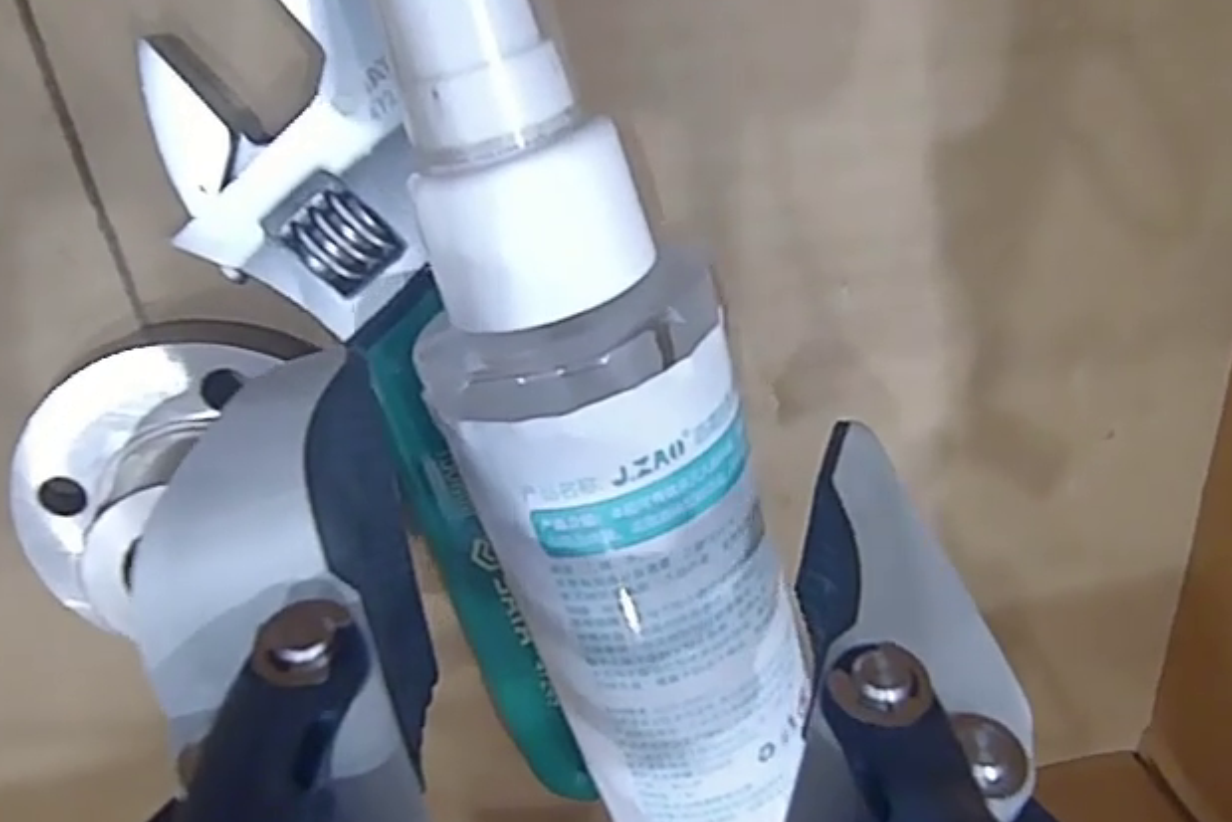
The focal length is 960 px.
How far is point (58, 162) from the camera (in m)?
0.120
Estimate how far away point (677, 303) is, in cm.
10.7
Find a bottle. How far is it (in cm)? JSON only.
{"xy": [574, 371], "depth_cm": 10.3}
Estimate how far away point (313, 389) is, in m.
0.117
